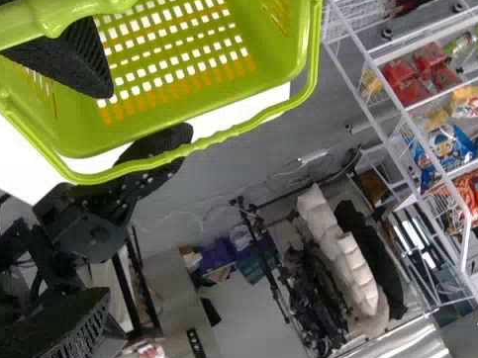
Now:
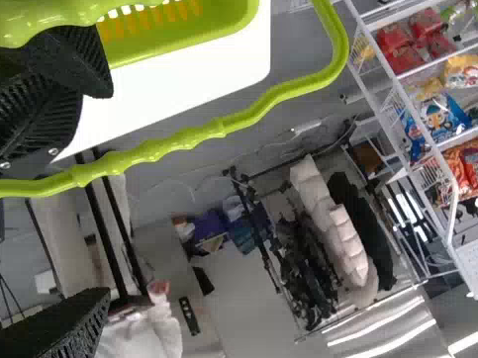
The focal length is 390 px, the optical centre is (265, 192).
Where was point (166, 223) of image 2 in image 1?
[174, 254]
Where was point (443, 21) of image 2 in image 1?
[447, 54]
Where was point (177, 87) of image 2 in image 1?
[201, 123]
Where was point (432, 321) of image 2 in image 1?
[445, 351]
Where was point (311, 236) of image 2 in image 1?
[319, 265]
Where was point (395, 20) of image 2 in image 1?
[400, 54]
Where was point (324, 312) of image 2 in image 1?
[334, 342]
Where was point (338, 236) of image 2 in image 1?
[347, 265]
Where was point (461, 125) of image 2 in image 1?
[469, 153]
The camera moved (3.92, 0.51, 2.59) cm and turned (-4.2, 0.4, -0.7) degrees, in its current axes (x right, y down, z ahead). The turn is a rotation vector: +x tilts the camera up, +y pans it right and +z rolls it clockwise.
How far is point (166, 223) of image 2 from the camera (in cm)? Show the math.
In image 1: (174, 254)
Lens distortion: small
Without the rotation = (174, 254) rotated by (4.2, -0.4, 0.7) degrees = (171, 224)
Disparity in x = 171 - 166 = 5 px, too small to triangulate
Depth by eye ~ 388.2 cm
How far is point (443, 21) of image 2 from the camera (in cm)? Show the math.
In image 1: (447, 54)
Lens distortion: small
Without the rotation = (447, 54) rotated by (4.2, -0.4, 0.7) degrees = (451, 24)
Disparity in x = 451 - 443 = 8 px, too small to triangulate
Depth by eye ~ 152.2 cm
